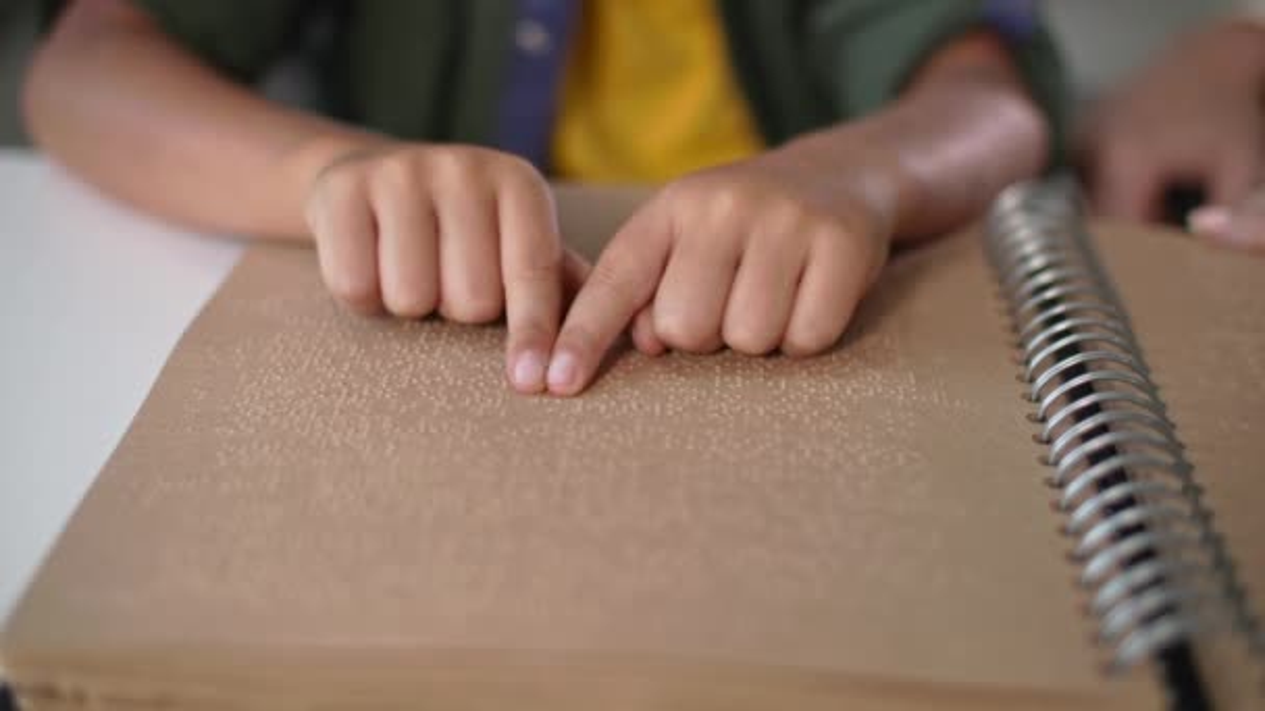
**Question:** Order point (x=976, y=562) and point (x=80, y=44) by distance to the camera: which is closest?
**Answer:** point (x=976, y=562)

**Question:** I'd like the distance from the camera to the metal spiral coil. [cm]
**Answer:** approx. 48.9 cm

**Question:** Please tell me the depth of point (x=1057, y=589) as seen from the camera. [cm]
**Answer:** approx. 44.8 cm

